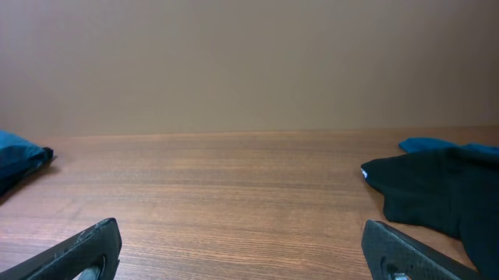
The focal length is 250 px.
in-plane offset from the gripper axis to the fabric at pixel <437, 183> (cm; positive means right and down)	[27.1, 13.6]
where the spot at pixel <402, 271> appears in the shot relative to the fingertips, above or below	below
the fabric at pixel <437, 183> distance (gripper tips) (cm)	38.0
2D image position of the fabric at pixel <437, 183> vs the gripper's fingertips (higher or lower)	higher
